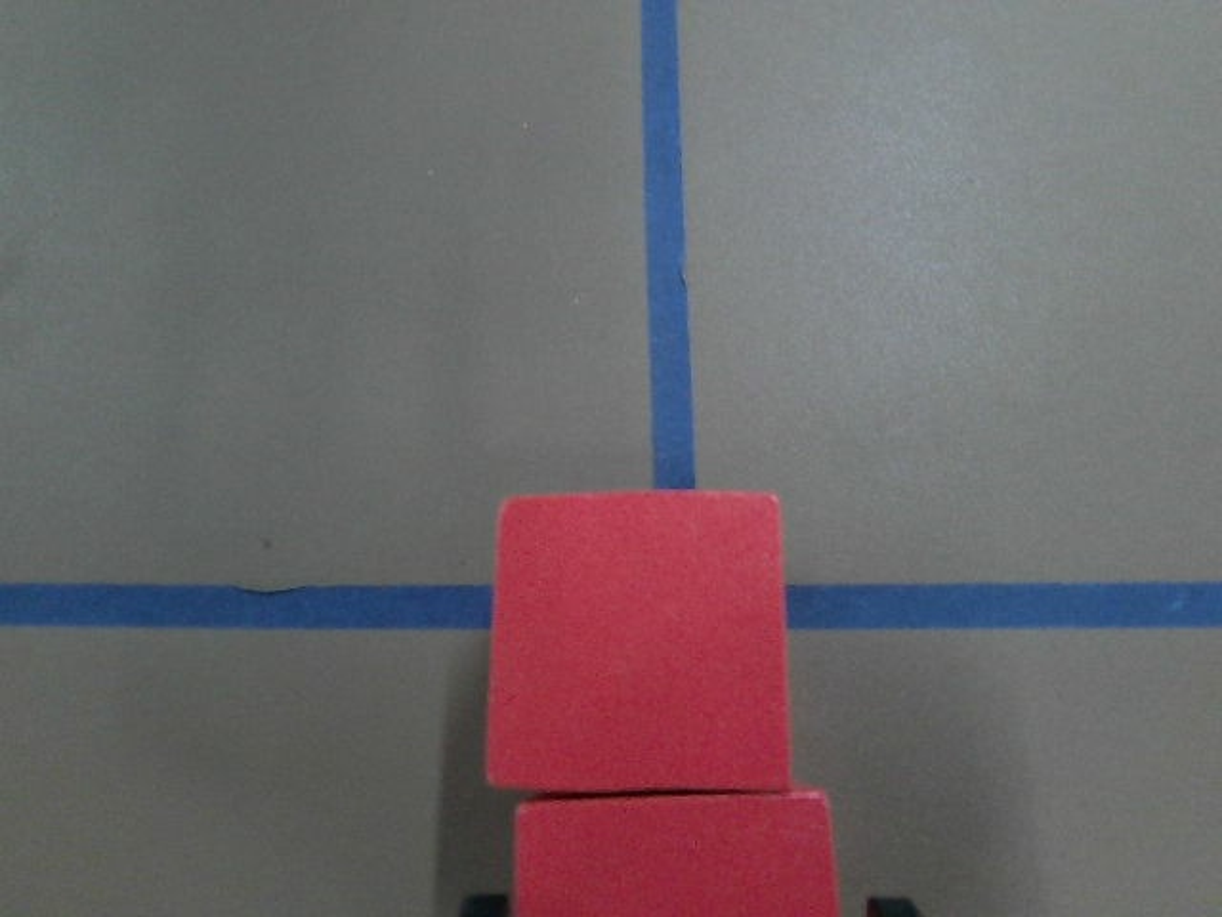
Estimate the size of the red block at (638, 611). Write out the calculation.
True size: about 5.0 cm
Edges: (638, 493), (638, 789)
Size in pixels = 789 - 493 = 296 px
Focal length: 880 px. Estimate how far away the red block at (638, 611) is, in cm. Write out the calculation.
Distance = focal length * true size / size in pixels = 880 * 5.0 / 296 = 14.9 cm
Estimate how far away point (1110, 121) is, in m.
0.227
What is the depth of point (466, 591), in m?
0.203
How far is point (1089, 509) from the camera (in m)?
0.200
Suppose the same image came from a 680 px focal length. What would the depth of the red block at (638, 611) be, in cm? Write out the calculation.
Distance = focal length * true size / size in pixels = 680 * 5.0 / 296 = 11.5 cm
